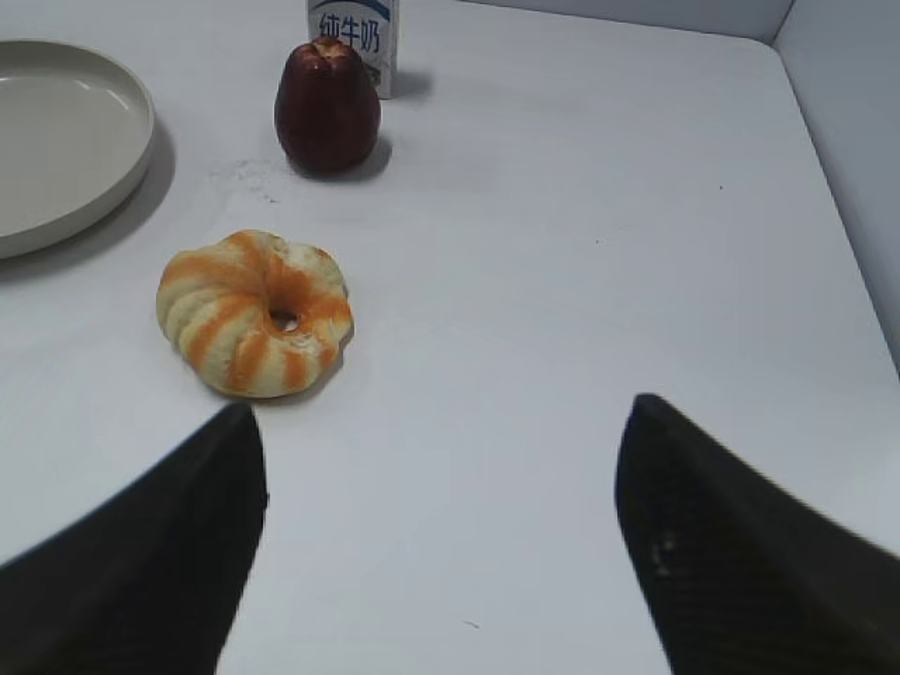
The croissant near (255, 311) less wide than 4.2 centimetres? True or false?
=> False
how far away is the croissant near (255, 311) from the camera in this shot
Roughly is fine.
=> 38 centimetres
